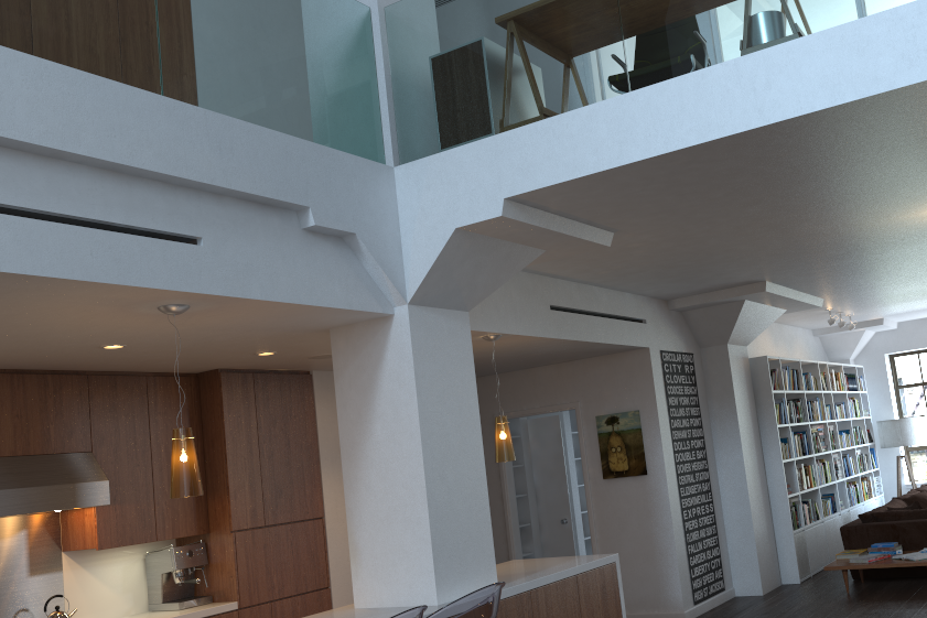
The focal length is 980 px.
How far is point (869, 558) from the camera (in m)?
9.350
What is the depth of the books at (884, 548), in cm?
969.0
